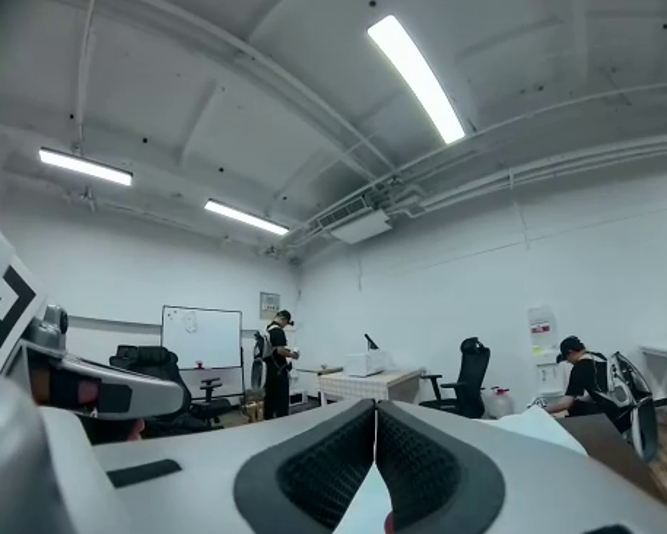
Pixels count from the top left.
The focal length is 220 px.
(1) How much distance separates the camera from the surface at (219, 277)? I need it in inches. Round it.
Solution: 152
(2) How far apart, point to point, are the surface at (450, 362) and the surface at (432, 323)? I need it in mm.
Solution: 557
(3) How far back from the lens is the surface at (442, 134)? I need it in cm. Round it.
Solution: 162
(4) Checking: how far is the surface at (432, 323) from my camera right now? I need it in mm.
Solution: 2581
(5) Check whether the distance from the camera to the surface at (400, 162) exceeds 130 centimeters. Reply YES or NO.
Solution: YES
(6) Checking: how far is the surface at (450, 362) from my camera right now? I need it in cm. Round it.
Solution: 227
